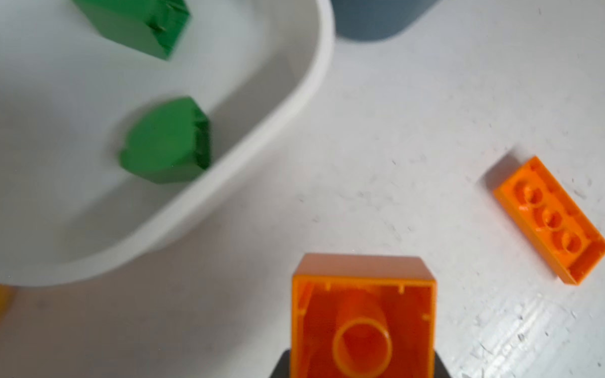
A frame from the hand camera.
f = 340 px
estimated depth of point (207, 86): 20.4 cm
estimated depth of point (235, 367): 18.0 cm
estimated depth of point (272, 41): 20.6 cm
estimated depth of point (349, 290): 7.7 cm
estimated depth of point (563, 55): 20.3 cm
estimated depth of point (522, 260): 18.1 cm
